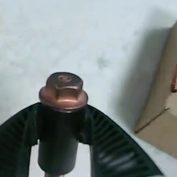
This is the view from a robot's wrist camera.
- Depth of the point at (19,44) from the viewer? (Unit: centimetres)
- About 24.8 cm
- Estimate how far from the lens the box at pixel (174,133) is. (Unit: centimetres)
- About 20.4 cm
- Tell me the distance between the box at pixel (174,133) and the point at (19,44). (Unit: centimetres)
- About 15.6 cm
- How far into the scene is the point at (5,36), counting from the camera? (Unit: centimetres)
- About 24.8 cm
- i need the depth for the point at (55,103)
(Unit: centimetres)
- About 11.2 cm
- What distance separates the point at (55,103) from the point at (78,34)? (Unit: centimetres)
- About 17.0 cm
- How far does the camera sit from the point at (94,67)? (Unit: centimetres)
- About 25.5 cm
